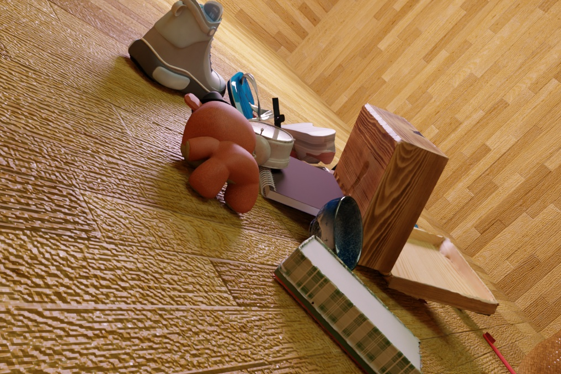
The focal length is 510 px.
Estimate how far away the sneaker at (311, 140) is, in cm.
123.0
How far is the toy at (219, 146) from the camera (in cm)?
65.6
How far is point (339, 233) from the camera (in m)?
0.743
